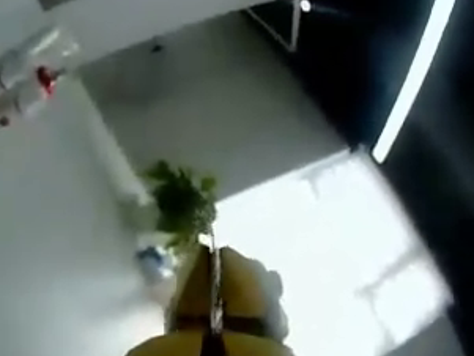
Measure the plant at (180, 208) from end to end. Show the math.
Actual size: about 32.3 cm
Opposite edges: (180, 167), (180, 251)
Size in pixels = 251 - 167 = 84 px
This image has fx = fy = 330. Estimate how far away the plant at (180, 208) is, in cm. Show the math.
Depth = focal length * actual size / size in pixels = 330 * 32.3 / 84 = 126.9 cm
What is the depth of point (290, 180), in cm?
283.4
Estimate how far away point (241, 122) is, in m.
3.090
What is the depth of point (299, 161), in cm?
289.8
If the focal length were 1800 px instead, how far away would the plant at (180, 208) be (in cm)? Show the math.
Depth = focal length * actual size / size in pixels = 1800 * 32.3 / 84 = 692.1 cm
